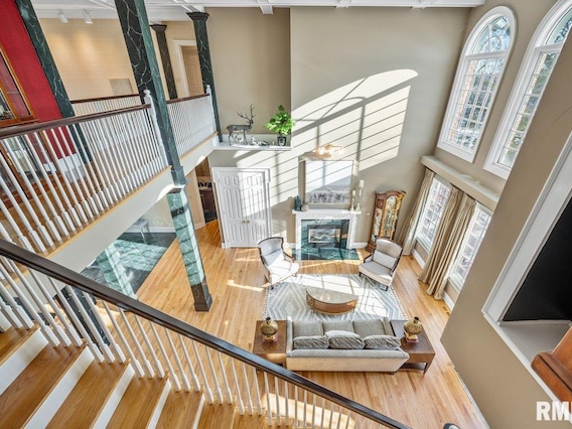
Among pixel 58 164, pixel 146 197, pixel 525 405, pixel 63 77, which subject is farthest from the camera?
pixel 63 77

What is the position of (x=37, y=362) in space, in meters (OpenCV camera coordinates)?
(-1.44, 0.86, 1.54)

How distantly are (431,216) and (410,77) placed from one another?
290 cm

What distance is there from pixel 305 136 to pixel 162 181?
3114 millimetres

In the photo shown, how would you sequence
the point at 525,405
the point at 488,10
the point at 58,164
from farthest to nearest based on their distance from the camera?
the point at 488,10 > the point at 58,164 > the point at 525,405

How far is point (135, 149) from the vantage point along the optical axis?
2.90 m

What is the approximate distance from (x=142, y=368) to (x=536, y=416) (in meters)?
2.19

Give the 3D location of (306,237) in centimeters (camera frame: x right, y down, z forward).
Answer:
(55, 58, 651)

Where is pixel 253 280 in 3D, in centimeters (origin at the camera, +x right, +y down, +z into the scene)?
(-71, 147, 567)

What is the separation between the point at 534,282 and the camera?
3.50 ft

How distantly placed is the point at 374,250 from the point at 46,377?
5.77 metres

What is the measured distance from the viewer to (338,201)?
19.7ft

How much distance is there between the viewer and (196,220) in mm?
7581

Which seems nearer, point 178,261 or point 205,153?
point 205,153

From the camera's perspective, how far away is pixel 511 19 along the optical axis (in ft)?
11.3

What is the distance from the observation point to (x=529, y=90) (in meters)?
3.30

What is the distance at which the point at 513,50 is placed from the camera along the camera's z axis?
3419mm

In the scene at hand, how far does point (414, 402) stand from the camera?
3.37 metres

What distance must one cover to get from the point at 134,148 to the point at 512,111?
499 centimetres

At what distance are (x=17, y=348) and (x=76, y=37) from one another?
7249mm

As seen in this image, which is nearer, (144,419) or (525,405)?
(525,405)

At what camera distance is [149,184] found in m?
3.08

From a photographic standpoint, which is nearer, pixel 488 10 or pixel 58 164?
pixel 58 164
